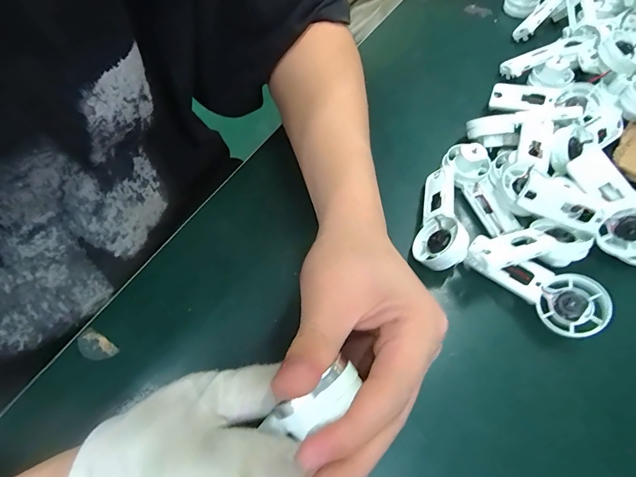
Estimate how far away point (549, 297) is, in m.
0.236
